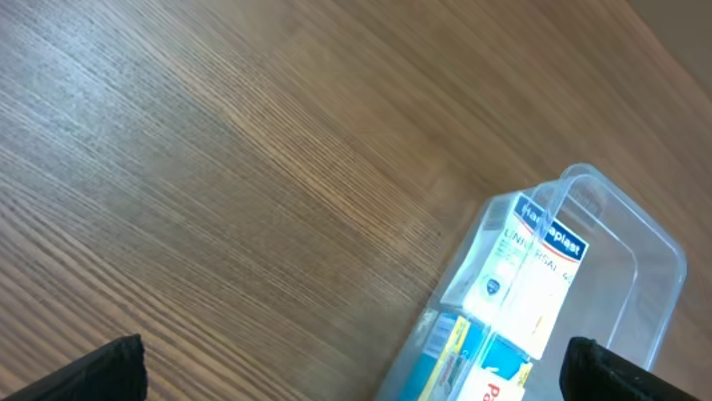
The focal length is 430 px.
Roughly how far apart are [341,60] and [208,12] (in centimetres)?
10.4

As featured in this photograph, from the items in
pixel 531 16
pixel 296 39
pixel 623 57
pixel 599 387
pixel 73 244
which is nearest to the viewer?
pixel 599 387

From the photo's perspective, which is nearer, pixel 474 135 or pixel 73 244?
pixel 73 244

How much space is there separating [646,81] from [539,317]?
316 millimetres

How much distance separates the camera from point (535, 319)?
331 mm

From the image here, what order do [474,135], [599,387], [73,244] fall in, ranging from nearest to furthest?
[599,387] < [73,244] < [474,135]

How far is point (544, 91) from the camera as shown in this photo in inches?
16.51

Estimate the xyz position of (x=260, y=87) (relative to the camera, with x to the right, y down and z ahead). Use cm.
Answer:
(-7.1, -8.4, 32.3)

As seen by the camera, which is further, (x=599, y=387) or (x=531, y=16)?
(x=531, y=16)

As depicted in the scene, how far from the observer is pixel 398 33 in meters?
0.369

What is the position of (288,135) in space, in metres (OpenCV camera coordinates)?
(-0.051, -0.049, 0.327)

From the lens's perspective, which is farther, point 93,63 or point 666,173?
point 666,173

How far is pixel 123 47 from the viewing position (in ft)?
0.962

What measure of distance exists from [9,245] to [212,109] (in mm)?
150

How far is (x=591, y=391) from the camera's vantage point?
83 mm

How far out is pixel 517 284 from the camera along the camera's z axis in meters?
0.327

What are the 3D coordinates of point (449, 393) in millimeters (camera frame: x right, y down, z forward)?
(63, 130, 288)

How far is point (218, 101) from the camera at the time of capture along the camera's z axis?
0.312 m

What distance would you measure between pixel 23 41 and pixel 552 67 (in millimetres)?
435

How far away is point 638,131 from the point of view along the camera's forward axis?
1.506 ft

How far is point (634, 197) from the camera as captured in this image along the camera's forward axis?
0.448 m

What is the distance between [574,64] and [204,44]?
1.162 ft

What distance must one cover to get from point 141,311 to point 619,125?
47.5 centimetres
